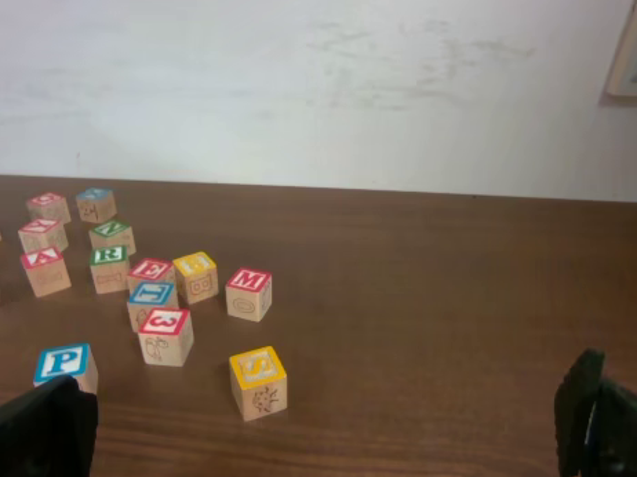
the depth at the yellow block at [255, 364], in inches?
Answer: About 11.6 inches.
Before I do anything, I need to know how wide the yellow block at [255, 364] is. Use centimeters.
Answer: Somewhere near 3.0 centimeters.
